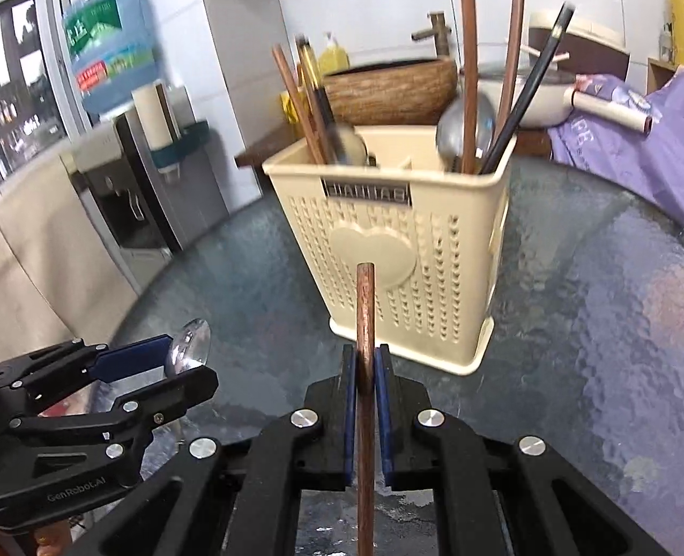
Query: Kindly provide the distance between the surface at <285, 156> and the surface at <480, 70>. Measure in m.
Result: Close to 0.627 m.
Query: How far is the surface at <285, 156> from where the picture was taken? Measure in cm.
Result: Its depth is about 21.0 cm.
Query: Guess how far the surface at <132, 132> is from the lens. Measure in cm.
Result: Somewhere near 66.5 cm.
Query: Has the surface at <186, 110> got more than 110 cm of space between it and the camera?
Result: no
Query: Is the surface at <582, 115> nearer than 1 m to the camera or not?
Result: yes
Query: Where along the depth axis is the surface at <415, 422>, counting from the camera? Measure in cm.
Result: About 7.5 cm.
